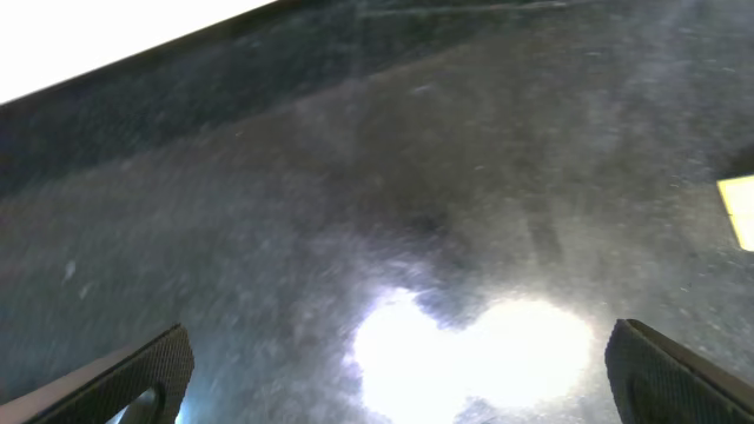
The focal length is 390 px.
The pale yellow scrap at (739,211), relative to the gripper: left side or right side?
Right.
Would the gripper still be short of the pale yellow scrap at (739,211) after advancing 0.2 meters in the direction it points? Answer yes or no.
No.
